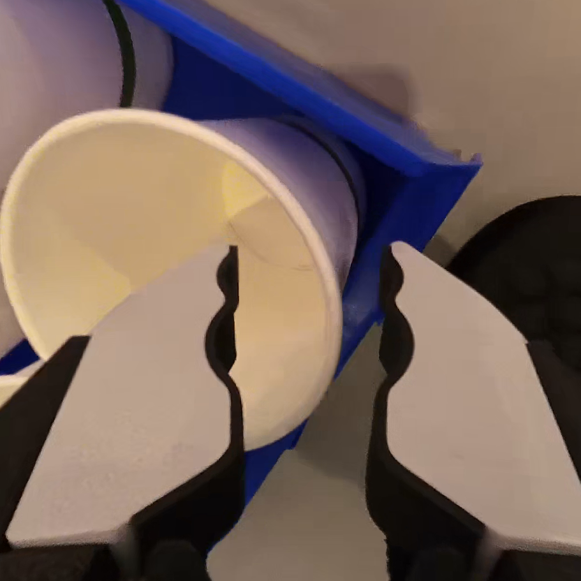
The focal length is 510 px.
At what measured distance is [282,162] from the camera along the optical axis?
0.384ft

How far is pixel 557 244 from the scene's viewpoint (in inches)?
6.84

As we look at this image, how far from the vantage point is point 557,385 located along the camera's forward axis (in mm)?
83

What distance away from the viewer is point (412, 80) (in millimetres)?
183

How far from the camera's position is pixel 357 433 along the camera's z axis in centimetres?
26.3

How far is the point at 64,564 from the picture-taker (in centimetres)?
6.1

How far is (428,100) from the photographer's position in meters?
0.184
